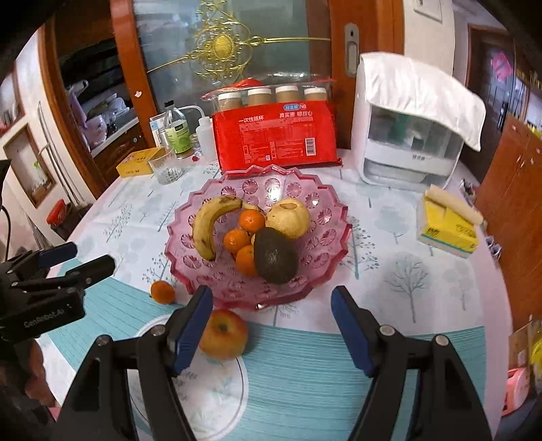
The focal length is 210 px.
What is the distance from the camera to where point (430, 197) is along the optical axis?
0.996 ft

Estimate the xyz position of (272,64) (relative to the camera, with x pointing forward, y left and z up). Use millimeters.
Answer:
(441, -1, 475)

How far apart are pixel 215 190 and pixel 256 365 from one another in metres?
0.305

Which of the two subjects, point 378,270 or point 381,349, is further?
point 378,270

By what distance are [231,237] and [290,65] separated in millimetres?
507

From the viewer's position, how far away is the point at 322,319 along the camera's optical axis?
0.262 m

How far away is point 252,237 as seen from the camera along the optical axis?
33.2cm

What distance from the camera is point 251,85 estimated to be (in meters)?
0.403

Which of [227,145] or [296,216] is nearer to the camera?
[296,216]

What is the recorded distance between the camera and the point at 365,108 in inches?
12.18

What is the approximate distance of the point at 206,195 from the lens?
14.44 inches

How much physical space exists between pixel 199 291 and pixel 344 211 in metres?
0.245

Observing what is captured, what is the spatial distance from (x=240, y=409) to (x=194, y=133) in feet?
2.289

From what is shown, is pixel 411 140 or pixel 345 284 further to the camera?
pixel 411 140

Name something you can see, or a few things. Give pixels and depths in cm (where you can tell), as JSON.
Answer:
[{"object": "cloth", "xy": [416, 89], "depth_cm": 23.1}, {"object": "pear", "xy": [290, 217], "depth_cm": 29.1}, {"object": "avocado", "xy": [275, 256], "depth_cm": 24.8}, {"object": "pink glass bowl", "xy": [318, 217]}, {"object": "loose mandarin", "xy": [163, 292], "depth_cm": 27.0}, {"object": "apple", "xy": [224, 334], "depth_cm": 20.8}]

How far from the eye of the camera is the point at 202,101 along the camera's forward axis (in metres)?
0.556

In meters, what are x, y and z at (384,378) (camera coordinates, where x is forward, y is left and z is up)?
(0.049, -0.038, -0.048)

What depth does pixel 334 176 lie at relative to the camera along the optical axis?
461 millimetres
